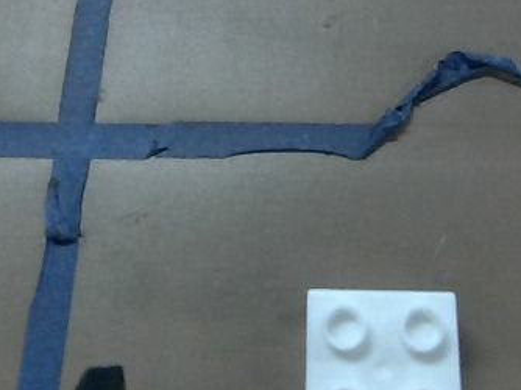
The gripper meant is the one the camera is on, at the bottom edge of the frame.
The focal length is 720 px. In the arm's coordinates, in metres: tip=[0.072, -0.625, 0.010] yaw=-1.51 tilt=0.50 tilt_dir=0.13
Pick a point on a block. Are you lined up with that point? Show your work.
Block: pixel (386, 370)
Spot straight below the gripper: (343, 386)
Error right in the picture ≈ 0.009 m
Error up in the picture ≈ 0.002 m
Picture right, in the arm's axes = (cos(yaw), sin(yaw)) = (cos(-1.51), sin(-1.51)) = (0.061, -0.998)
Picture up, in the arm's axes = (-sin(yaw), cos(yaw)) = (0.998, 0.061)
Move = error right × picture right + error up × picture up = 0.009 × (0.061, -0.998) + 0.002 × (0.998, 0.061) = (0.003, -0.009) m
Target = tip + move = (0.072, -0.625) + (0.003, -0.009) = (0.075, -0.634) m
Length of the move = √(0.003² + (-0.009)²) = 0.009 m
Lined up (within 0.02 m)? 0.009 < 0.02, so yes
